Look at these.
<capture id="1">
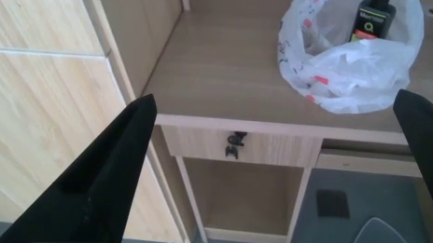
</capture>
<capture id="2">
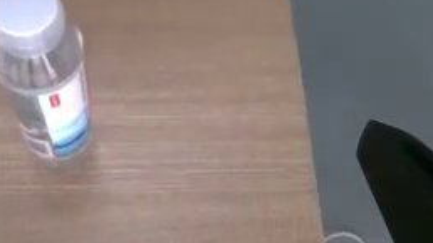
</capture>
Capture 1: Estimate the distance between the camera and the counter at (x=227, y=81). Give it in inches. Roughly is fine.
22
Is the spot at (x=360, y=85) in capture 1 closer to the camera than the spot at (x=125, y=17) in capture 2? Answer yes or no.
Yes.
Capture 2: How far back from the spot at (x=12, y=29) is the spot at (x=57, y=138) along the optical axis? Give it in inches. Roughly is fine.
4
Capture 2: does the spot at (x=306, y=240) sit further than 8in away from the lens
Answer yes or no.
Yes.
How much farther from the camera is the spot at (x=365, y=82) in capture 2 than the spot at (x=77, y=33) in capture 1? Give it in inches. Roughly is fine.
38
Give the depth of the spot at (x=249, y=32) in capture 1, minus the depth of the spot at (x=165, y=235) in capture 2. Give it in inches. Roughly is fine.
8
